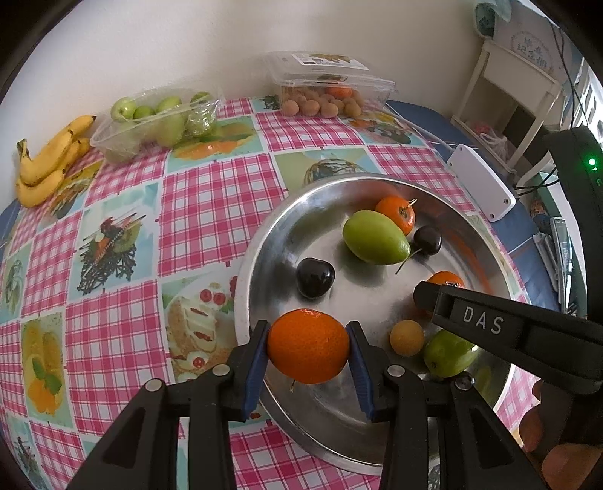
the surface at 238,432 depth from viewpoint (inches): 4.7
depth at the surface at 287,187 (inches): 8.5
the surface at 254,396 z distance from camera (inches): 2.9
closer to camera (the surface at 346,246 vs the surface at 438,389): surface at 438,389
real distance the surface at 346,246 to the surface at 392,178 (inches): 3.2
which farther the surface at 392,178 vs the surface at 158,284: surface at 392,178
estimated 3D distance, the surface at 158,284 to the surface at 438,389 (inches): 7.6
